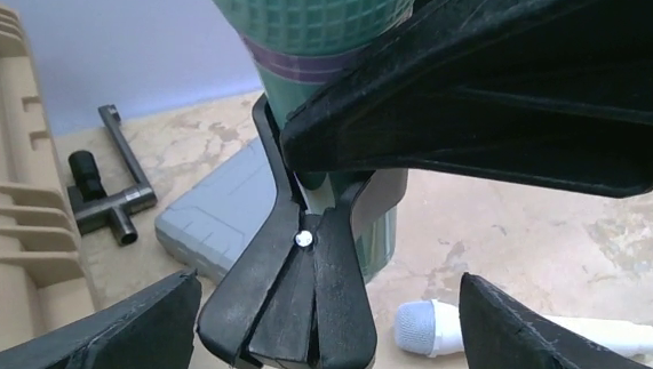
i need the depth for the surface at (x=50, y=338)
9 cm
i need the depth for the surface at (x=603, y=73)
9 cm
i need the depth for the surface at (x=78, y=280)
26 cm
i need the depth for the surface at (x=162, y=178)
59 cm
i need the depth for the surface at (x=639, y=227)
54 cm
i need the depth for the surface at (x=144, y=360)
11 cm
